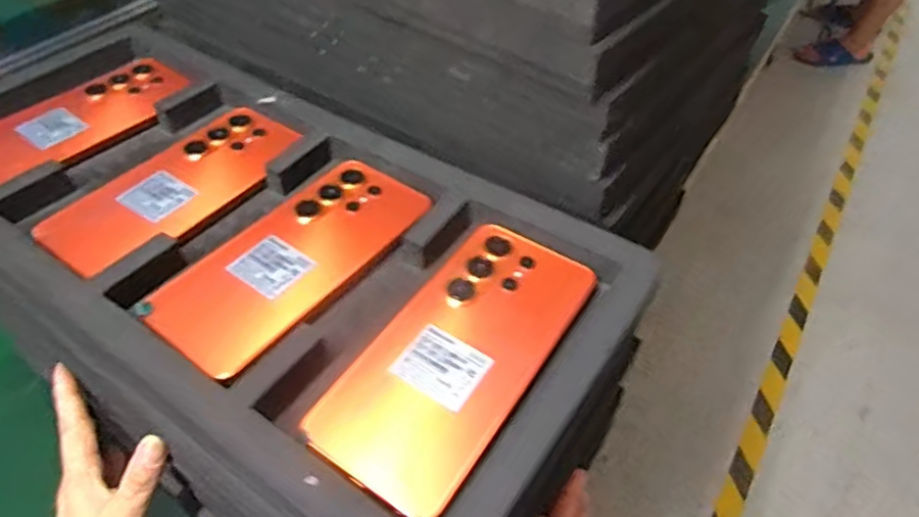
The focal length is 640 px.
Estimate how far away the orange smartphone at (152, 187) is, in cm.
42.4
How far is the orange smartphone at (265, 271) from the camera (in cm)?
38.1
